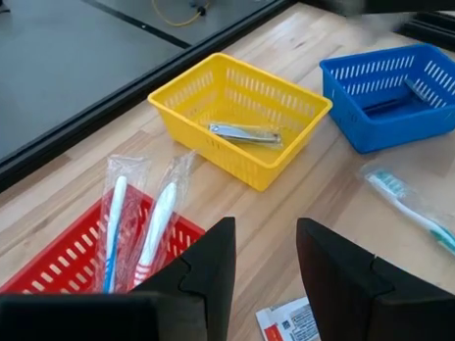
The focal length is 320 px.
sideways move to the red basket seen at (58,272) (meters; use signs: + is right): -0.140
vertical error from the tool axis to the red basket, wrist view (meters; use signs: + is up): -0.085
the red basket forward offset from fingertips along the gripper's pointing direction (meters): 0.093
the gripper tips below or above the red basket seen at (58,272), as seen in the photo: above
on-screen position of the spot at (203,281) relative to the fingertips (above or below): below
